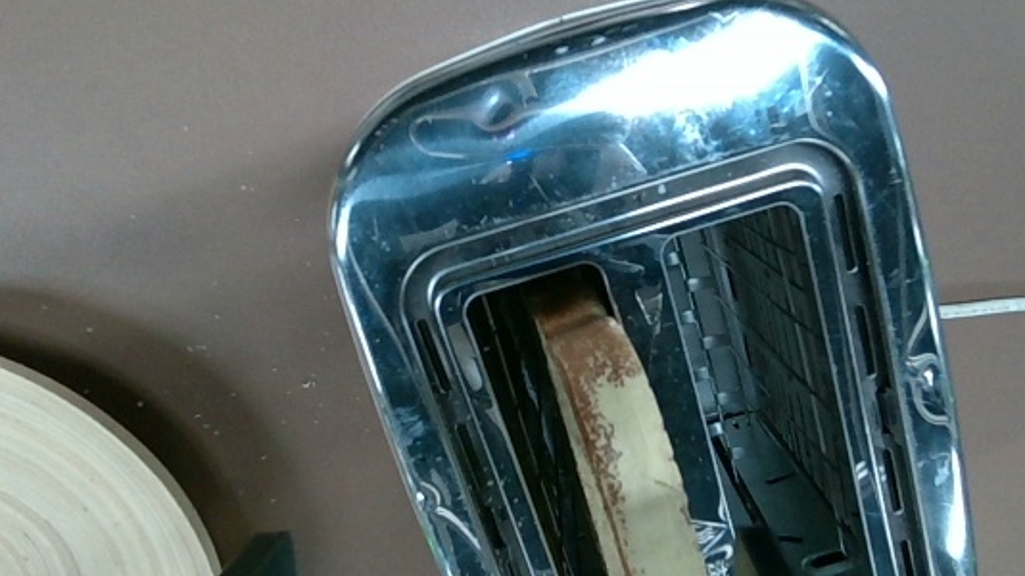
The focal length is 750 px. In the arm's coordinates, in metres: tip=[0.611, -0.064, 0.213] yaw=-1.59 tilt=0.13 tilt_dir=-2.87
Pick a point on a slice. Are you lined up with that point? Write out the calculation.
Slice: at (634, 494)
Where the gripper would land: (518, 455)
Error right in the picture: about 0.026 m
Error up in the picture: about 0.009 m (as if seen from straight overhead; perspective puts the point's pixel below the landing spot)
Picture right, in the arm's axes = (cos(yaw), sin(yaw)) = (cos(-1.59), sin(-1.59)) = (-0.019, -1.000)
Picture up, in the arm's axes = (-sin(yaw), cos(yaw)) = (1.000, -0.019)
Move = error right * picture right + error up * picture up = 0.026 * (-0.019, -1.000) + 0.009 * (1.000, -0.019) = (0.009, -0.026) m
New position = tip + move = (0.611, -0.064) + (0.009, -0.026) = (0.620, -0.090) m
Distance to move = sqrt(0.009^2 + (-0.026)^2) = 0.028 m
Lined up (within 0.02 m)? 0.028 >= 0.02, so no
